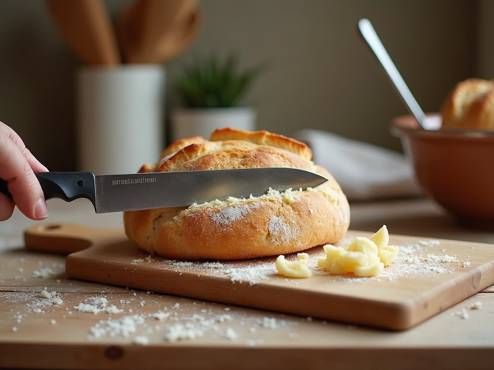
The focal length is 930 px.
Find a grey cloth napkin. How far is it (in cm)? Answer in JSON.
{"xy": [361, 166], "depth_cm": 120.8}
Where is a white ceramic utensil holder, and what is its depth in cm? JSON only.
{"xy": [120, 117], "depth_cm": 123.2}
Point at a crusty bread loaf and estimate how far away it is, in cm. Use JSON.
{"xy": [240, 216], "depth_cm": 79.0}
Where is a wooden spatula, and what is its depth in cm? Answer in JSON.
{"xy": [178, 38], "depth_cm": 127.7}
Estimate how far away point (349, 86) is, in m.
1.345
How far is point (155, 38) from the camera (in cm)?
123.0
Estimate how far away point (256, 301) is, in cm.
74.2
